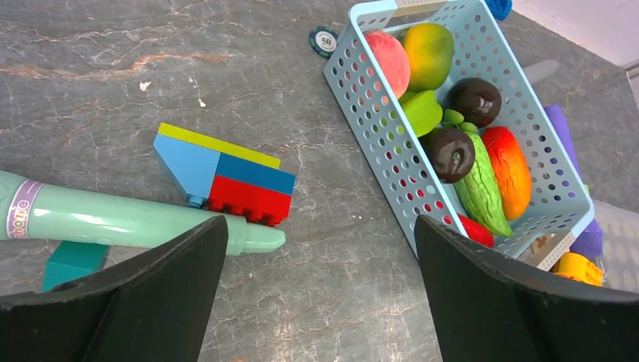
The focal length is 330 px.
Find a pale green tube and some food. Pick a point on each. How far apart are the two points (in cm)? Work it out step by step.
Pale green tube: pixel (83, 216), depth: about 20.5 cm
Food: pixel (506, 156), depth: about 37.9 cm
Offset across the image: about 37.0 cm
Depth offset = 37.9 - 20.5 = 17.4 cm
Straight-line distance = sqrt(offset across the image^2 + depth offset^2) = sqrt(37.0^2 + 17.4^2) = 40.9 cm
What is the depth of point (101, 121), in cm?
25.3
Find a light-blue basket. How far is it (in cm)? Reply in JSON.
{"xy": [560, 211], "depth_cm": 38.8}
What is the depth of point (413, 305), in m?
0.33
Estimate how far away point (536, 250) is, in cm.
33.6
